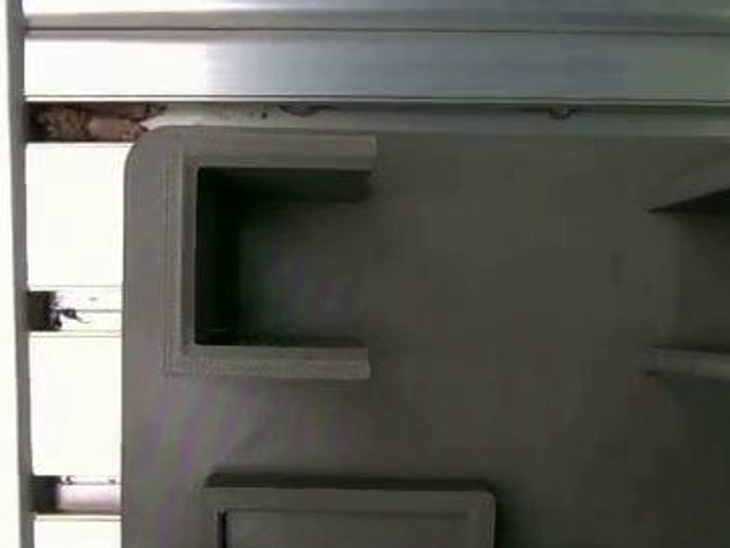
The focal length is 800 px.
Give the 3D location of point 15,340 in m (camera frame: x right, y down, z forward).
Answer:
(-0.075, 0.014, 0.166)

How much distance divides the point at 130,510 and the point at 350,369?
0.07 m

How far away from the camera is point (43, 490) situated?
0.549ft

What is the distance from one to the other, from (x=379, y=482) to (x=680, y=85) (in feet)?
0.35

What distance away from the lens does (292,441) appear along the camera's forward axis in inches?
6.44

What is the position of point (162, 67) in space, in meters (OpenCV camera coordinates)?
(-0.043, -0.043, 0.171)

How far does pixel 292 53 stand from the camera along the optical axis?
0.17m

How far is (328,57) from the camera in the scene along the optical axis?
6.85 inches

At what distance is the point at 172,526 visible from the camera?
160mm

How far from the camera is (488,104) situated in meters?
0.18

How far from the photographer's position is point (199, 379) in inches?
6.39

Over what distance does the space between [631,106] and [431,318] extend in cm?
6.3

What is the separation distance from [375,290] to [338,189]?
1.03 inches

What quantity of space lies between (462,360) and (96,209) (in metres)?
0.08

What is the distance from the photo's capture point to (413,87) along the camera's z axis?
0.576 ft

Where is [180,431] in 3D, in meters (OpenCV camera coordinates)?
(-0.038, 0.033, 0.162)

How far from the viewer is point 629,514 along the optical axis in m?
0.17

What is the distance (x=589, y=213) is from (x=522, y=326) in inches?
1.06
